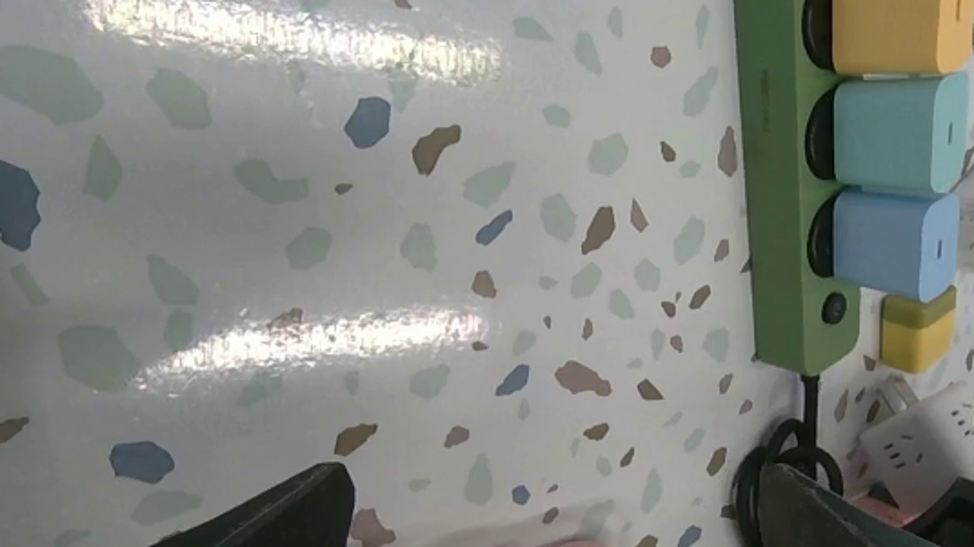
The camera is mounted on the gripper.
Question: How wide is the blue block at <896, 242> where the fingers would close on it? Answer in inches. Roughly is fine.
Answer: Approximately 2 in

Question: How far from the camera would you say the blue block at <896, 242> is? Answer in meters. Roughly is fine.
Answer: Approximately 0.29 m

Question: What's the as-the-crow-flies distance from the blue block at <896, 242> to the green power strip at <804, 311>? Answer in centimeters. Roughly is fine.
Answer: Approximately 5 cm

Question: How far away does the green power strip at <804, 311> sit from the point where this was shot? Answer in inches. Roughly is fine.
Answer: Approximately 13 in

